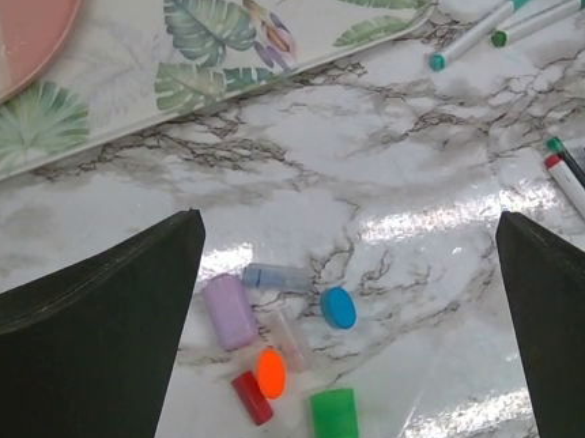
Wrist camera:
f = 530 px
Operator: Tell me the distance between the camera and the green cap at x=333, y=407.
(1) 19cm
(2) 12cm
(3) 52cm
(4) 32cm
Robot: 4
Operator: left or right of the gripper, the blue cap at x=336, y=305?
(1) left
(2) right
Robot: 1
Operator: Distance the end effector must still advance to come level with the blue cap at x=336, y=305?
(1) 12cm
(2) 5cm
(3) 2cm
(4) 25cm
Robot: 2
